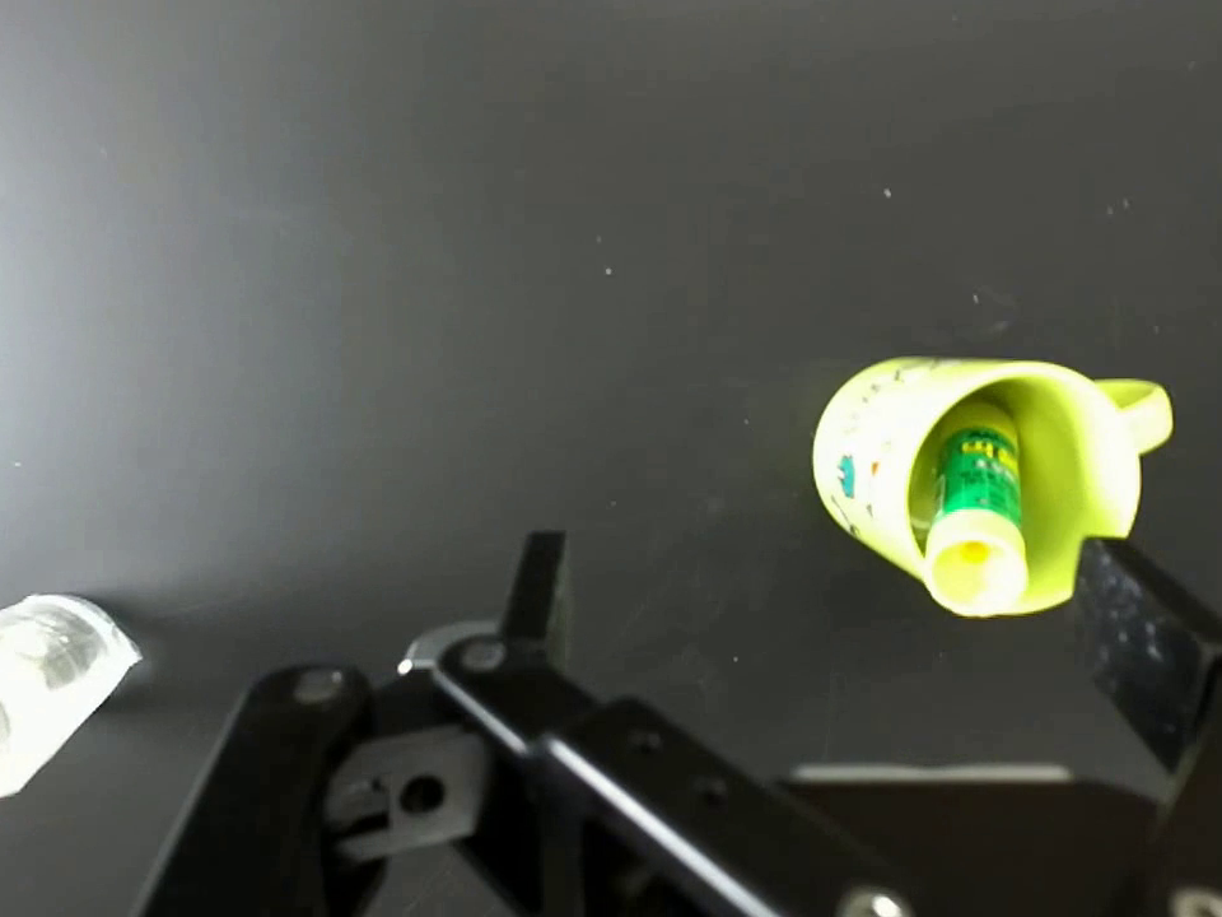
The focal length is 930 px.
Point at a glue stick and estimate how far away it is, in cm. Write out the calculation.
Pixel: (978, 545)
Edge pixels: (935, 510), (1020, 504)
Apparent size = √((1020 - 935)² + (510 - 504)²) = 85 px
Actual size ≈ 2.8 cm
Depth = focal length × actual size / apparent size = 930 × 2.8 / 85 = 30.6 cm
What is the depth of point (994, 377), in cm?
30.4
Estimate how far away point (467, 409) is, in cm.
37.7
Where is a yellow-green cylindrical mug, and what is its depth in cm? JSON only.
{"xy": [1096, 422], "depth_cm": 31.9}
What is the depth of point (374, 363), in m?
0.370
